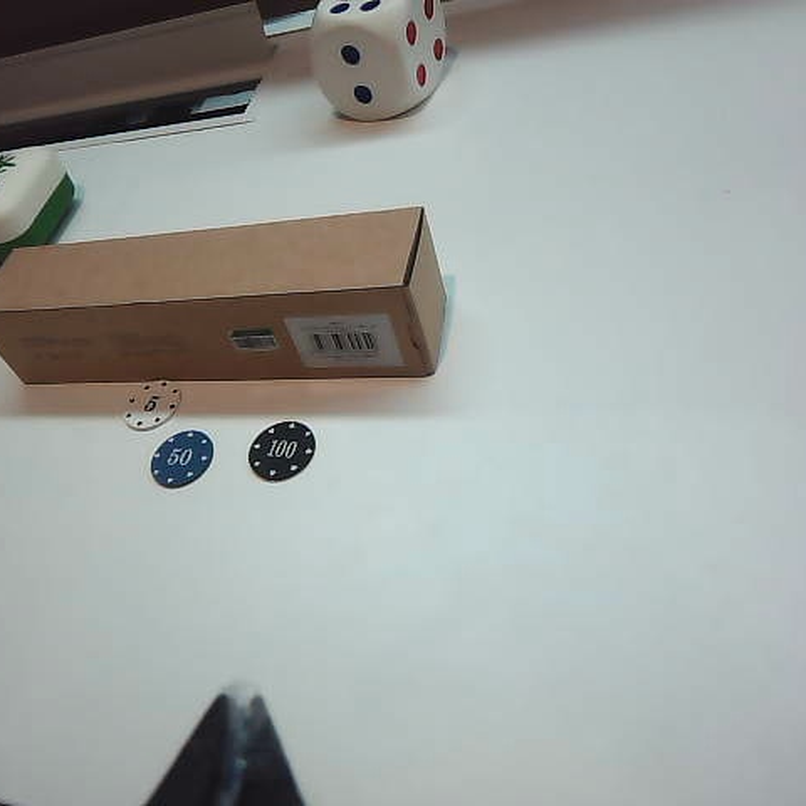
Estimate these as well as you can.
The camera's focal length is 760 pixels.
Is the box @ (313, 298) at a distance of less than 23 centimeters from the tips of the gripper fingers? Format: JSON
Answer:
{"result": false}
